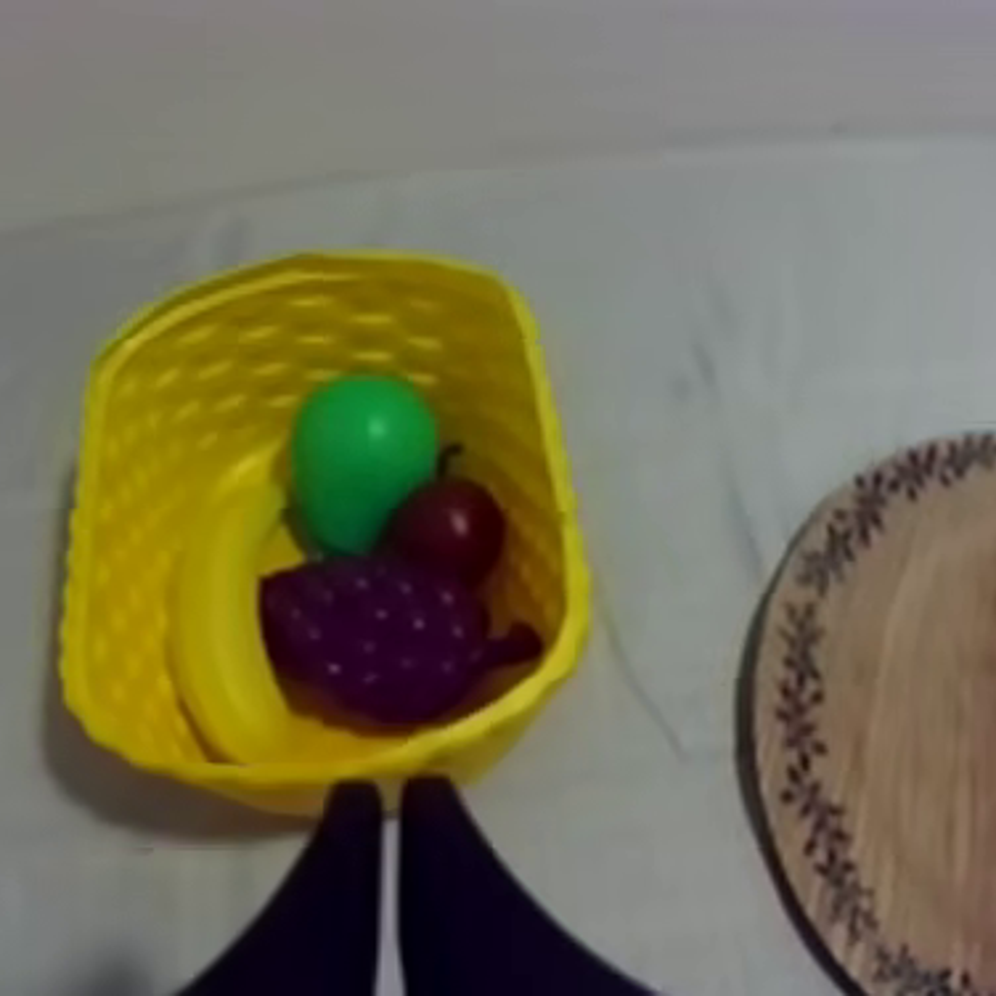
Query: To get to the yellow basket located at (131, 478) in this view, which way must the small red fruit located at (456, 525) slide, left or right?
Result: Left
Query: In this photo, with respect to the banana located at (221, 647), does the small red fruit located at (456, 525) appear left or right?
Result: Right
Query: For the green pear located at (358, 456) to reach the banana located at (221, 647), which vertical direction in the image does it need to move?
Result: Down
